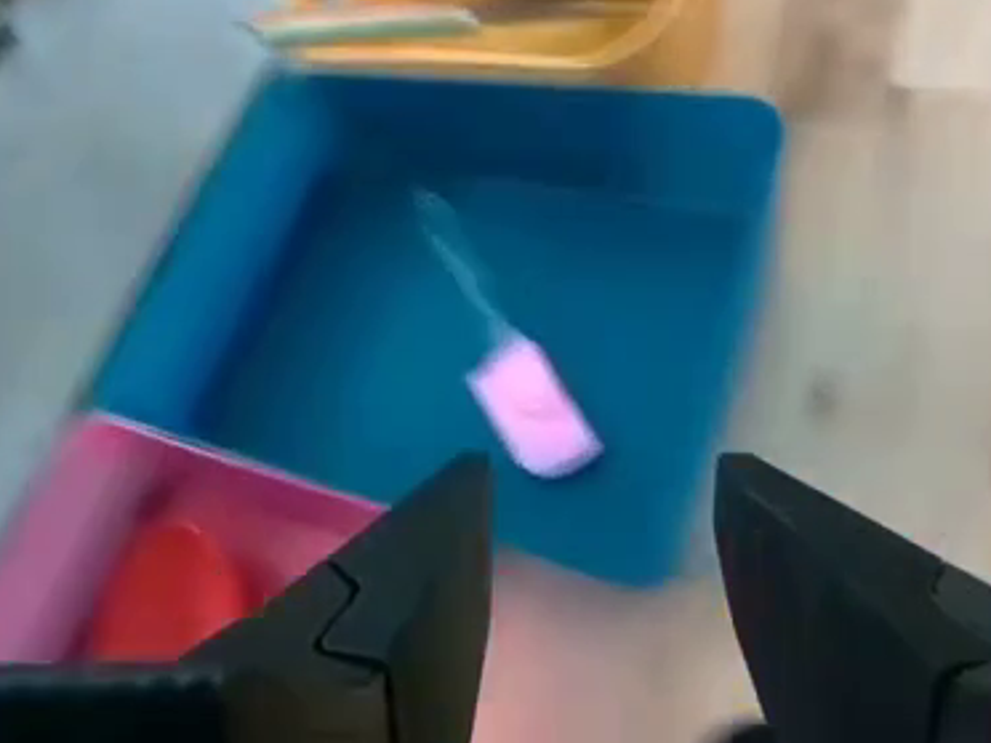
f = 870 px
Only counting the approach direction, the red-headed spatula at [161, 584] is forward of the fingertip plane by 8.2 inches.
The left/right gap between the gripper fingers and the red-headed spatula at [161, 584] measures 6.5 inches to the left.
